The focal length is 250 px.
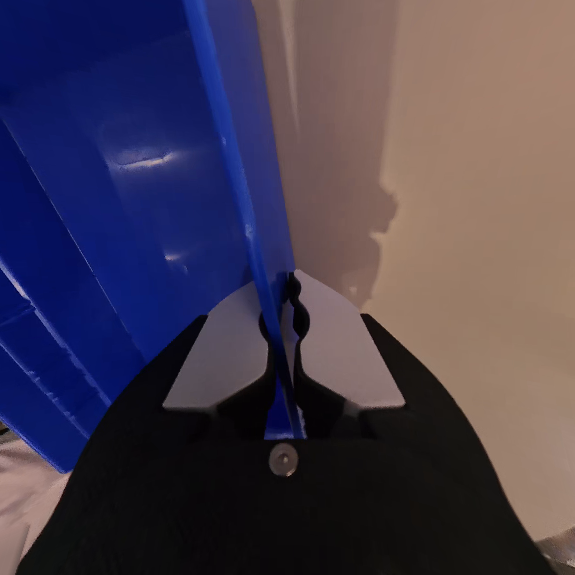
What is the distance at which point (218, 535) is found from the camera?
0.134 feet

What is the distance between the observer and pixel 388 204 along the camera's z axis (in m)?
0.153

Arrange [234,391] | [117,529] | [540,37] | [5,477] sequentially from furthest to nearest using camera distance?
[5,477] → [540,37] → [234,391] → [117,529]

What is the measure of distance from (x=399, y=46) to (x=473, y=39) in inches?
1.25

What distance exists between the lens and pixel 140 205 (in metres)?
0.182

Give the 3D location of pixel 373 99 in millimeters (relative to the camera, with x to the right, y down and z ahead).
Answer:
(45, -99, 130)

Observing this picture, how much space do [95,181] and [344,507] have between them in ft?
0.768

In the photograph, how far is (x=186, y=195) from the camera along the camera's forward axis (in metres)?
0.173

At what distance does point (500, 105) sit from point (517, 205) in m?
0.054

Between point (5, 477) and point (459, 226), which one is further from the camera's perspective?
point (5, 477)

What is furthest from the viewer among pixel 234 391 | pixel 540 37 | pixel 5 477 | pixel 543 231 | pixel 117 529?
pixel 5 477

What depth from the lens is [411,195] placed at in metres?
0.148

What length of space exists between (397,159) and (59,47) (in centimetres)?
19.5

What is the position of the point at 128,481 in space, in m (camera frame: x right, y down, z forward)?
(-0.031, 0.037, 0.047)

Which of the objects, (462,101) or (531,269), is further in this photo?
(531,269)

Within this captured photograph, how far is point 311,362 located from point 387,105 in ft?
0.455

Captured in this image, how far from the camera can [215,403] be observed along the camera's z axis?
65mm

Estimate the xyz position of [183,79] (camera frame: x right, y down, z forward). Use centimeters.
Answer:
(-6.0, -12.0, 14.1)

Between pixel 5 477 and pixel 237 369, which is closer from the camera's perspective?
pixel 237 369

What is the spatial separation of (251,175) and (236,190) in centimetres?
1.0

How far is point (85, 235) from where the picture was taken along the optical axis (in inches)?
7.93

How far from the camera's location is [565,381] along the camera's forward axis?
0.191 m

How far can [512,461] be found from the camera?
0.810 ft
